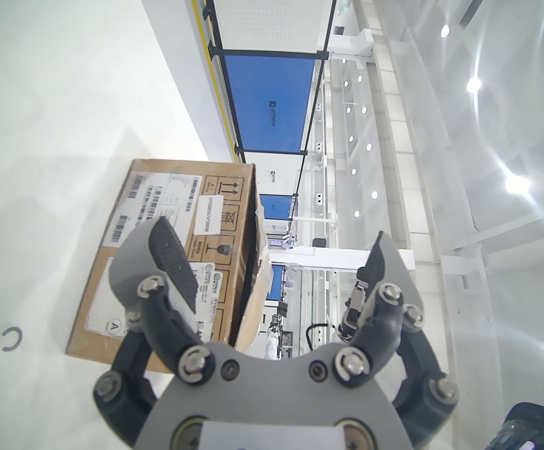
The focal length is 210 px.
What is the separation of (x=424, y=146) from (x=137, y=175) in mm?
5872

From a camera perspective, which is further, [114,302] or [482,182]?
[482,182]

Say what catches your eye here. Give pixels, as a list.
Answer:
- small C-shaped ring (11, 339)

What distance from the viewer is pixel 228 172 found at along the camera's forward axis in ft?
0.87

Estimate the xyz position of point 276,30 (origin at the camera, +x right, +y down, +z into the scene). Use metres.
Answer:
(0.032, -1.742, 1.777)

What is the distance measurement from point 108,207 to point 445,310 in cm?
543.7

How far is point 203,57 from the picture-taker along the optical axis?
182.0 centimetres

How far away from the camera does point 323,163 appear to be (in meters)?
6.56

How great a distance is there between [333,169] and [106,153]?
23.017ft

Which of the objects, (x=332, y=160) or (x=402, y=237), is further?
(x=332, y=160)

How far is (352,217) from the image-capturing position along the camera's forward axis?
20.988 ft

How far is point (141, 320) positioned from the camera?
76mm

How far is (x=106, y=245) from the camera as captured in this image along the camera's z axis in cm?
23.6

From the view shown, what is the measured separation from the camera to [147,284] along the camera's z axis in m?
0.08

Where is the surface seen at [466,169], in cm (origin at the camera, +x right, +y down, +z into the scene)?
(360.5, -102.3, 363.1)

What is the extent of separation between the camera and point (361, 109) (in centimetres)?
605.0

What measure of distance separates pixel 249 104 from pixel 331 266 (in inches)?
174.21

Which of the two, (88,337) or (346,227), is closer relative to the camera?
(88,337)
